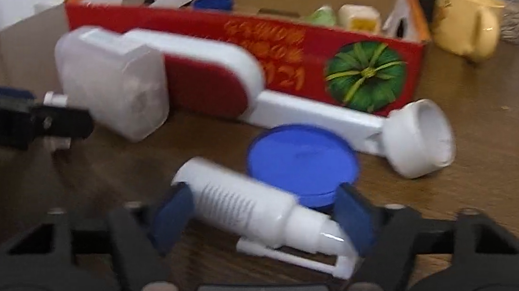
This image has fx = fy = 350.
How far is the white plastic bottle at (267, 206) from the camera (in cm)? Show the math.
Physical span ≈ 2.7 cm
Opposite edges: (254, 240), (275, 188)
Apparent span = √((275 - 254)² + (240 - 188)²) = 56 px
Depth = focal length · physical span / apparent span = 350 · 2.7 / 56 = 16.9 cm
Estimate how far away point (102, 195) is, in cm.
18.8
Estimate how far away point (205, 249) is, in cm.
16.3
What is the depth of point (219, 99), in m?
0.241
